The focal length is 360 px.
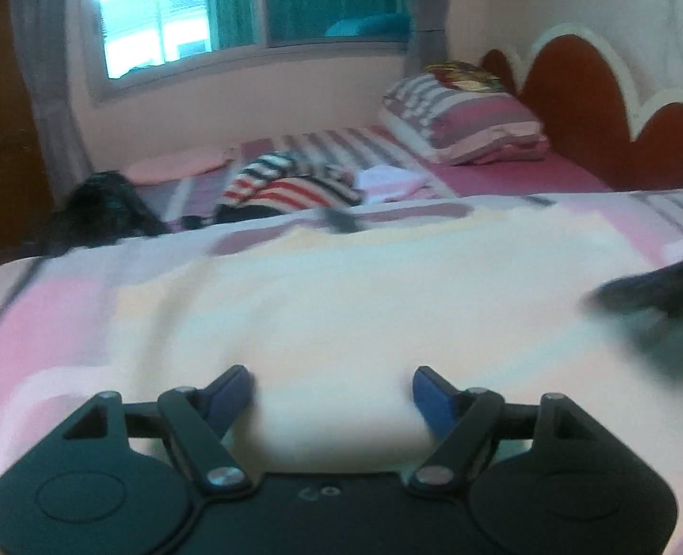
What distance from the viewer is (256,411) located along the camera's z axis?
0.482 ft

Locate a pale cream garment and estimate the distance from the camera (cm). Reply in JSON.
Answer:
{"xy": [365, 301], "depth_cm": 20.7}

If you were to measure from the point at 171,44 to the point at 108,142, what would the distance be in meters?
0.578

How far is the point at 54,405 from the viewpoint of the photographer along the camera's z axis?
140 millimetres

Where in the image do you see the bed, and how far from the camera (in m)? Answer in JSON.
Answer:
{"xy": [31, 330], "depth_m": 0.188}

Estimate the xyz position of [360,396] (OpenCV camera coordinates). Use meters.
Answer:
(0.009, 0.053, 0.153)

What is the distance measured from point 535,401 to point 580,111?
57.34 inches

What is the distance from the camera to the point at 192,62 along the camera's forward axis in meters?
1.322

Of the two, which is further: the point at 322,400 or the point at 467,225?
the point at 467,225

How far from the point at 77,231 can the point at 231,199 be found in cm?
33.9

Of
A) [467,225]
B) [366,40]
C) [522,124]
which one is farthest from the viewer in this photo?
[366,40]

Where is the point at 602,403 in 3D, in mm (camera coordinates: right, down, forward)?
(136, 63, 137)

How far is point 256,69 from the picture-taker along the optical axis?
1.417 metres

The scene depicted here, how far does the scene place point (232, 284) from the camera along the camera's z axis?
224mm

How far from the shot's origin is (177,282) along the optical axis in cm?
22.8

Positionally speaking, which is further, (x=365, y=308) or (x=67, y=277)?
(x=67, y=277)

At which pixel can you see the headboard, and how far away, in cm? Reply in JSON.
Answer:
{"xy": [579, 111], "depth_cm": 106.6}

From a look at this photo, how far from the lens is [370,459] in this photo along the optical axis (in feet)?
0.420

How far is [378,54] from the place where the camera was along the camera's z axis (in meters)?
1.527

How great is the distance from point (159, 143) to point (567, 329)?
1753 millimetres
